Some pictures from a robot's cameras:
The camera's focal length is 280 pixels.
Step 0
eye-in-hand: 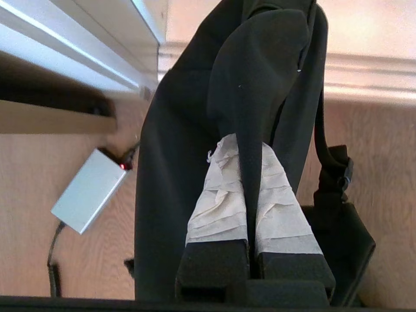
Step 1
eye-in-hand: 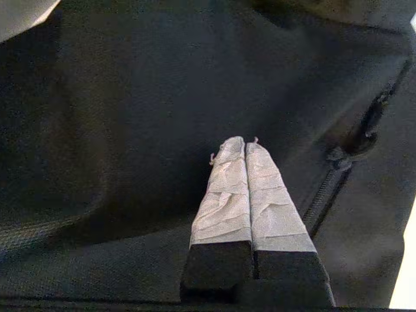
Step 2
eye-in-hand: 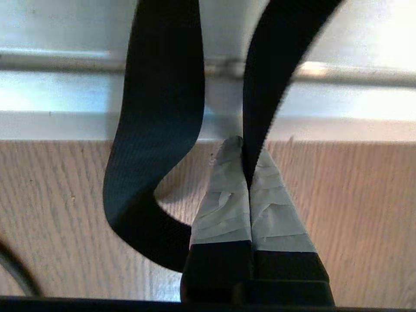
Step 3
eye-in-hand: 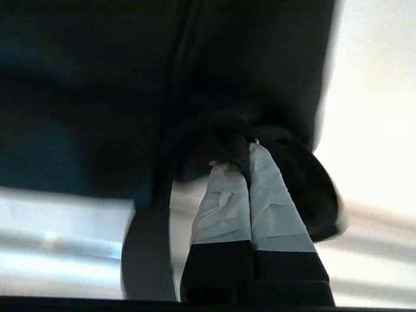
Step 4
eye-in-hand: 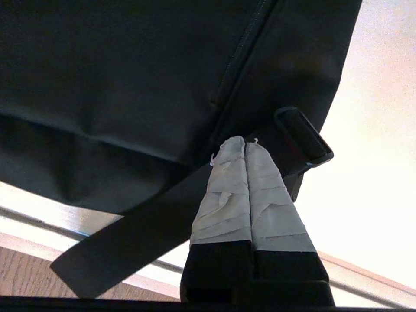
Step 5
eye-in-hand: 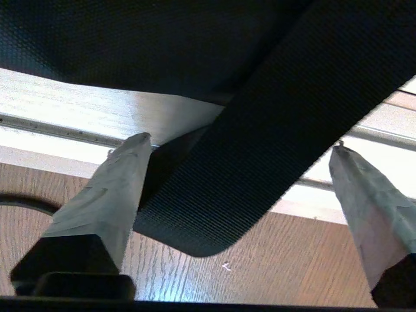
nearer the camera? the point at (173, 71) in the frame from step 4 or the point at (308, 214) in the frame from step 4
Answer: the point at (173, 71) in the frame from step 4
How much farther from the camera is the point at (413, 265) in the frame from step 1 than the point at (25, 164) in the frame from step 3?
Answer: 119 millimetres
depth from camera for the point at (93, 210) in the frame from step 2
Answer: 201 millimetres
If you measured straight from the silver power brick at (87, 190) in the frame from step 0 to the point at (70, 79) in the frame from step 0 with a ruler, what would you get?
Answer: 292 millimetres
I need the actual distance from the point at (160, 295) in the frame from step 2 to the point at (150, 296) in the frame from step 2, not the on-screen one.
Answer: 9 millimetres
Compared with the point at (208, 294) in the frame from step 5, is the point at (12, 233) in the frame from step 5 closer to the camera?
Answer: yes
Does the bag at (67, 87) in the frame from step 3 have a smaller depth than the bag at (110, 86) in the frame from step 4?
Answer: yes
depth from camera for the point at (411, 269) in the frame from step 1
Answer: 283 millimetres
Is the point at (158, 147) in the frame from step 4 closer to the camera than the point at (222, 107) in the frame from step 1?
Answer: no
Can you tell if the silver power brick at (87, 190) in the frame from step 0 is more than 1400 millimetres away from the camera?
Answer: no
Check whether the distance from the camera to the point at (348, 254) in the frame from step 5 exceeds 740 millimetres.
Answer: no
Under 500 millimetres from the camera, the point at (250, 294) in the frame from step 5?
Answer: yes
